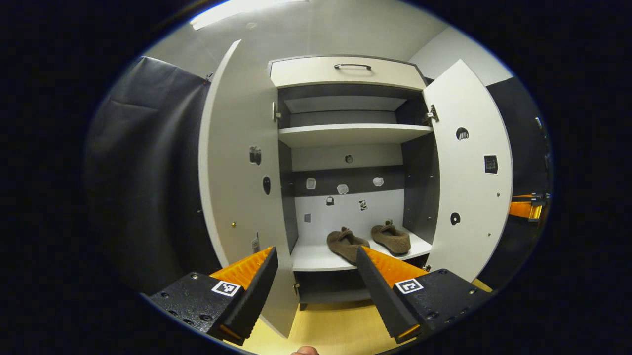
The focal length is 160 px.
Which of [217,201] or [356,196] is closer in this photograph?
[217,201]

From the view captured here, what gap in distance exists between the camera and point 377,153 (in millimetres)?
640

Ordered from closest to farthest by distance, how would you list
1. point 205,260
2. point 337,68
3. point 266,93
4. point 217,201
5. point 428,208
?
point 217,201 < point 266,93 < point 337,68 < point 428,208 < point 205,260

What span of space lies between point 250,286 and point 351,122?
0.682 m

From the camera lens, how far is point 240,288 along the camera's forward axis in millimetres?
62

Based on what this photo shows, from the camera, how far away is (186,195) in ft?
1.651

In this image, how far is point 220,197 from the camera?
154mm

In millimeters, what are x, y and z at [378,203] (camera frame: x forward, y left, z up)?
(648, -277, -117)

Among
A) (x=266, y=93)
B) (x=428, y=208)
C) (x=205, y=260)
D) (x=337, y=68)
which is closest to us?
(x=266, y=93)

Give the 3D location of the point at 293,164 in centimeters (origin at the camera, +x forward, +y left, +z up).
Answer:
(65.3, 9.6, 7.4)

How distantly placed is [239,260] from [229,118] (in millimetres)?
211

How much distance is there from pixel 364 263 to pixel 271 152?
0.303 m

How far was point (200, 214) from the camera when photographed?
569 millimetres

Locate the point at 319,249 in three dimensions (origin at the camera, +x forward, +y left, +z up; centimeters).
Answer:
(51.6, -1.4, -28.4)

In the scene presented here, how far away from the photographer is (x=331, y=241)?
50.7 centimetres

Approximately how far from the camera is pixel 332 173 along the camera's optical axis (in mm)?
652

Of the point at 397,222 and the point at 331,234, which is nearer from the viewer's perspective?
the point at 331,234

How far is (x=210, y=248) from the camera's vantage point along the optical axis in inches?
22.46

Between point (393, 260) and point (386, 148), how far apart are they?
0.636m

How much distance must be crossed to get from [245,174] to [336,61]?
0.454 meters

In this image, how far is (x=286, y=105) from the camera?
20.28 inches

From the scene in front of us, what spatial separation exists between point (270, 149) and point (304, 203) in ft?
1.269

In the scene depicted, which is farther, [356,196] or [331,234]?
[356,196]
